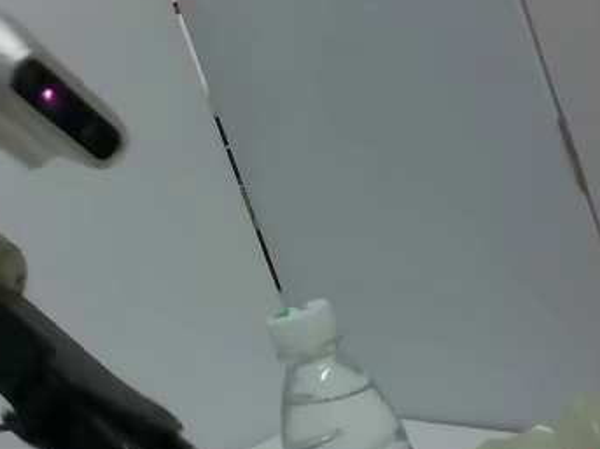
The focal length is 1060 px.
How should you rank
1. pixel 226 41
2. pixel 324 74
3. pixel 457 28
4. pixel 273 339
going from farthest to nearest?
pixel 226 41 → pixel 324 74 → pixel 457 28 → pixel 273 339

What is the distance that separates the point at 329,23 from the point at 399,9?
0.274ft

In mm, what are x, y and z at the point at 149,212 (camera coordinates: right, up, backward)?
(-135, 11, -943)

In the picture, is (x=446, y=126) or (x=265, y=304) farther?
(x=265, y=304)

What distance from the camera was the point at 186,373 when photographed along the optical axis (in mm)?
946

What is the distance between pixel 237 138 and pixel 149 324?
18.6 centimetres

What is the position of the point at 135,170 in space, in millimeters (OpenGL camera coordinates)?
(-147, 48, -939)

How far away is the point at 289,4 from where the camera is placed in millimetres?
827

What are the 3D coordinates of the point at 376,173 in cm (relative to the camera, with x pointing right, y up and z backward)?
(5.9, 3.9, -80.8)

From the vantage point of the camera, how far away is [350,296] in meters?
0.90

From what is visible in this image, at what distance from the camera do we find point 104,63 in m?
0.93

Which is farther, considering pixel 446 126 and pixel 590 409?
pixel 446 126

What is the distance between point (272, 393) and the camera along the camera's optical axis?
983 millimetres

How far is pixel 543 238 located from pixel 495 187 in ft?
0.15

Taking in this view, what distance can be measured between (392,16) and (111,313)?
0.37m

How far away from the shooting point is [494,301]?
74.8 centimetres

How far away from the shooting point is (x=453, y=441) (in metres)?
0.80

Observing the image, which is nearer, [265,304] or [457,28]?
[457,28]

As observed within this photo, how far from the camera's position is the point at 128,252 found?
93.1 centimetres

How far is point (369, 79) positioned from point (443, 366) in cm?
23.0

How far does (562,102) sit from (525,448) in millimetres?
203

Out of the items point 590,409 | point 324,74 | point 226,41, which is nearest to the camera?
point 590,409

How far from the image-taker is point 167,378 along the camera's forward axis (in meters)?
0.94
